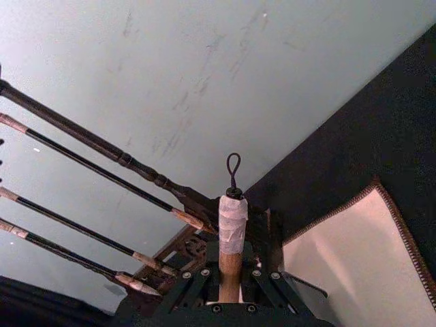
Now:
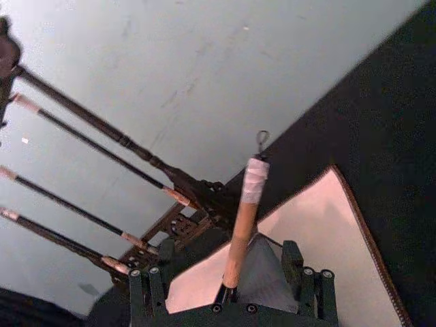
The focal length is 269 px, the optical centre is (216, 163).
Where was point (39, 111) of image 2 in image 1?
[27, 131]
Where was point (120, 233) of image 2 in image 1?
[130, 253]
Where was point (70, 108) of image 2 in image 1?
[61, 126]
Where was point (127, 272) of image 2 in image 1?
[142, 289]
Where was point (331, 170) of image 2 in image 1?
[374, 191]
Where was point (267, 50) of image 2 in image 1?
[291, 39]
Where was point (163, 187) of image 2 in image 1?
[172, 209]
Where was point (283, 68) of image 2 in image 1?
[310, 60]
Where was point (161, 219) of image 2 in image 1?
[174, 239]
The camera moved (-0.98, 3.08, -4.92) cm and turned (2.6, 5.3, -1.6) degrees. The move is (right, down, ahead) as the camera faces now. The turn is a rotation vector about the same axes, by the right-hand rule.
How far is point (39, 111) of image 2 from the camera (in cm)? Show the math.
Match in image 1: (27, 131)
Lens distortion: small
Corrected for the turn = (27, 131) rotated by (-2.6, -5.3, 1.6) degrees = (-11, 135)
Parallax in x = -11 - 39 = -50 px
Pixels from centre = -11 - 216 = -227 px
Depth = (focal length * move right - pixels from centre * move ahead) / parallax = (269 * (-0.98) - (-227) * (-4.92)) / (-50) = (-263.62 - 1116.84) / (-50) = -1380.46 / (-50) = 27.6 cm
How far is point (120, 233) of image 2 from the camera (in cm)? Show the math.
Match in image 1: (130, 253)
Lens distortion: small
Corrected for the turn = (130, 253) rotated by (-2.6, -5.3, 1.6) degrees = (97, 267)
Parallax in y = 267 - 233 = 34 px
Pixels from centre = 267 - 163 = 104 px
Depth = (focal length * move down - pixels from centre * move ahead) / parallax = (269 * 3.08 - 104 * (-4.92)) / 34 = (828.52 - (-511.68)) / 34 = 1340.2 / 34 = 39.4 cm
